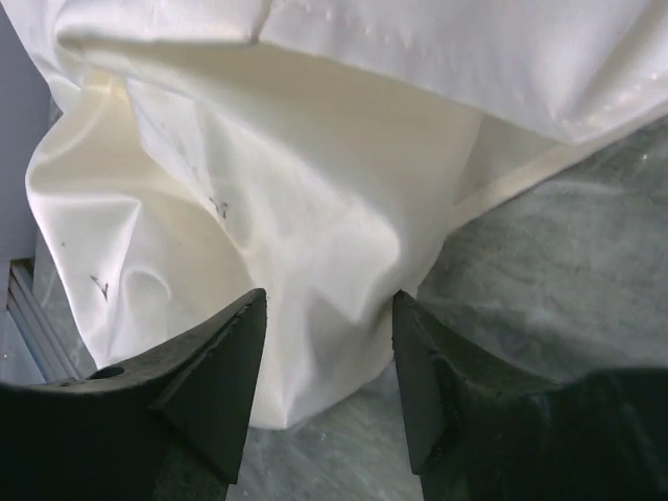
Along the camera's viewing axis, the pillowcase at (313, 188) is 133 millimetres out.
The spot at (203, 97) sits 118 millimetres from the camera.
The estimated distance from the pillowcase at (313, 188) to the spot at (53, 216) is 166 millimetres.
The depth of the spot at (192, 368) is 79 millimetres.
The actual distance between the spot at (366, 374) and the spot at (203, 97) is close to 124 millimetres.
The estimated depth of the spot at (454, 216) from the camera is 151 millimetres.
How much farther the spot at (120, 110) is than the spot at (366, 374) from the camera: 60 millimetres.
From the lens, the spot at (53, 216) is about 215 millimetres away.
